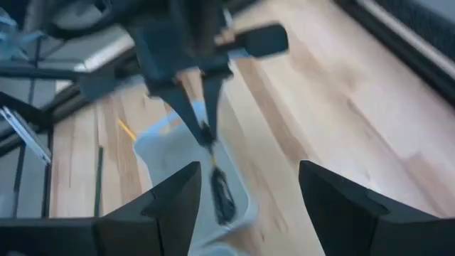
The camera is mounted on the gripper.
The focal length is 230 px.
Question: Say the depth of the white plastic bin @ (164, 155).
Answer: The white plastic bin @ (164, 155) has a depth from the camera of 42.8 centimeters.

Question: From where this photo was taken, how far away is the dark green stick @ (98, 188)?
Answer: The depth of the dark green stick @ (98, 188) is 46.8 centimeters.

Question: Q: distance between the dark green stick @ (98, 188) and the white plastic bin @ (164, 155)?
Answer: The direct distance between the dark green stick @ (98, 188) and the white plastic bin @ (164, 155) works out to 17.0 centimeters.

